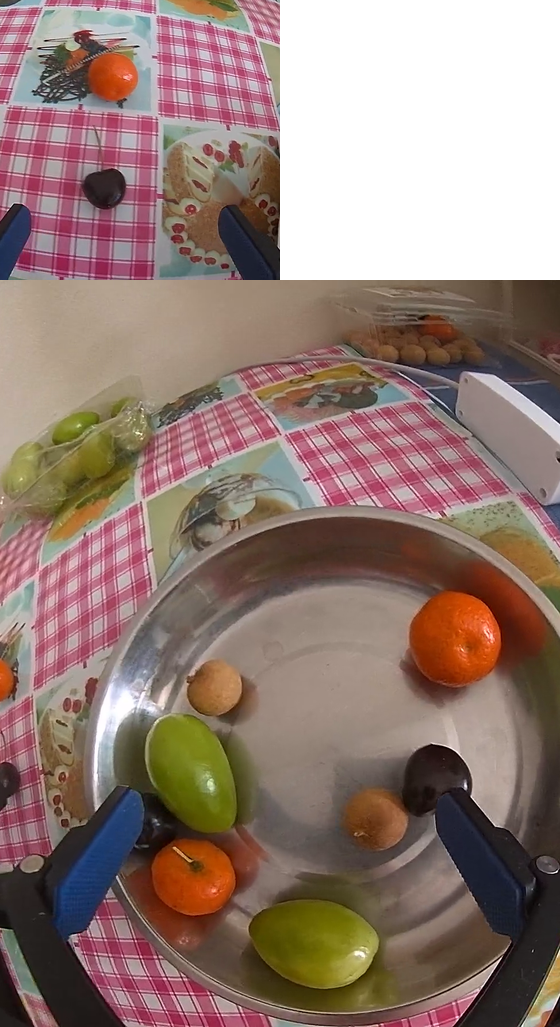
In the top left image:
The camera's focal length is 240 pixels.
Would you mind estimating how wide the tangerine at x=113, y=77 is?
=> 38 mm.
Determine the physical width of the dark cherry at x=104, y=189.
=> 27 mm.
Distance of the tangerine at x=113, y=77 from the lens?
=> 169 mm.
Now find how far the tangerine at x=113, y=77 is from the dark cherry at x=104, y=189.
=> 77 mm.
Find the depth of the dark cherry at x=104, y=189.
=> 148 mm.
